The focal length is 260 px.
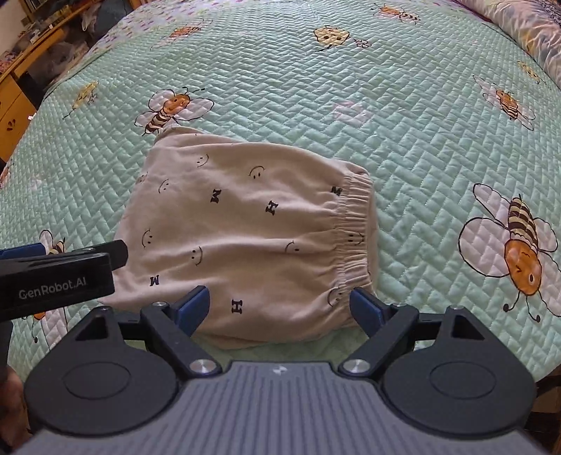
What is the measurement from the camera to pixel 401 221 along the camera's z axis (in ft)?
0.732

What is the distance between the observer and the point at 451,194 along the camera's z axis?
0.748 feet

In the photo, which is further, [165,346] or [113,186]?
[113,186]

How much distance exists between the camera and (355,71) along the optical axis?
1.093ft

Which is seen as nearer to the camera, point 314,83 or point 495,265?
point 495,265

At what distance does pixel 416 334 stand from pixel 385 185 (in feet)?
0.607

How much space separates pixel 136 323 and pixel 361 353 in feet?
0.248

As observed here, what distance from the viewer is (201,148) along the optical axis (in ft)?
0.820

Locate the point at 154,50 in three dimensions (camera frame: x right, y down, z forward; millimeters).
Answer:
(-317, -445, 484)

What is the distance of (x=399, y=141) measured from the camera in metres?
0.265

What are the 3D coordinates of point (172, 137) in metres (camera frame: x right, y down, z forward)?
(-0.126, -0.104, 0.271)

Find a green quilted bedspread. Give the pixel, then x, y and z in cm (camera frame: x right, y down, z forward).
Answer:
(403, 147), at (13.7, -9.0, 26.0)

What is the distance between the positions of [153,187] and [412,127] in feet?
0.990

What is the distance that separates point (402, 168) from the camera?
247mm

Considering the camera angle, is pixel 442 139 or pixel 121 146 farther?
pixel 121 146

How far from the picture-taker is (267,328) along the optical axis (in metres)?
0.179

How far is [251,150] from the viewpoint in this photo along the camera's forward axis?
0.232m

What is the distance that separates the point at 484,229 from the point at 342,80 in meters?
0.270
